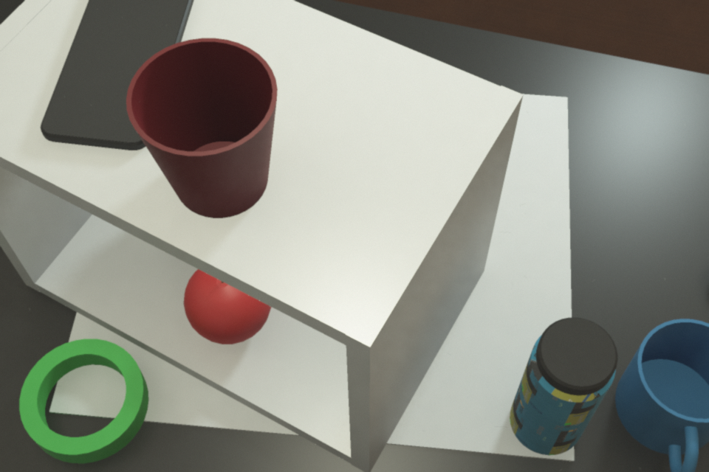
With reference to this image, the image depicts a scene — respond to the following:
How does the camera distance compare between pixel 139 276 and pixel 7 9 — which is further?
pixel 7 9

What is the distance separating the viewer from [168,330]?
0.856 metres

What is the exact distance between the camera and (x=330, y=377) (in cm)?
83.1

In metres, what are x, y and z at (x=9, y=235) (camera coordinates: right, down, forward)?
(-0.295, 0.000, 0.815)

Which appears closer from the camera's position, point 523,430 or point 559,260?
point 523,430

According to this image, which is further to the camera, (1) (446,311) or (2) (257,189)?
(1) (446,311)

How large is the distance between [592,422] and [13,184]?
0.532m

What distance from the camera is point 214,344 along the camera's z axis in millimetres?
849

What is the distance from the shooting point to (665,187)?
952 mm

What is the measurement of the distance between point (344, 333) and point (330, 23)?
0.256m

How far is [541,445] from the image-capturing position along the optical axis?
78.8 centimetres

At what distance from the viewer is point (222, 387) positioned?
0.830 m

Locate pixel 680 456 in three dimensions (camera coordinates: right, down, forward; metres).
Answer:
(0.270, 0.183, 0.789)

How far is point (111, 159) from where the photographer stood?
65.4 cm

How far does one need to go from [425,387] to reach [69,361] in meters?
0.315

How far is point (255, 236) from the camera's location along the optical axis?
621 mm

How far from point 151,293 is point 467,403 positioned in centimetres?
30.4
